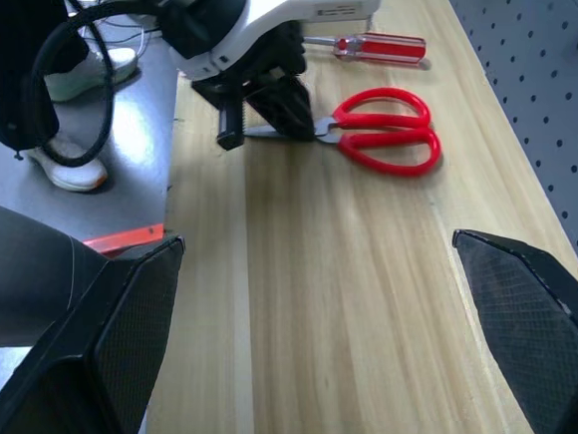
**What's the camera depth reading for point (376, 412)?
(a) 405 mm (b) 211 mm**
b

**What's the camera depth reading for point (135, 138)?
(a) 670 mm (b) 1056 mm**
b

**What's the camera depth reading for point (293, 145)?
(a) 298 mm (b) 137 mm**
a

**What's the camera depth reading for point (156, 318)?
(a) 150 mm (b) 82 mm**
b

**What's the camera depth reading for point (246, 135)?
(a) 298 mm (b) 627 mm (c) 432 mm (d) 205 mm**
a

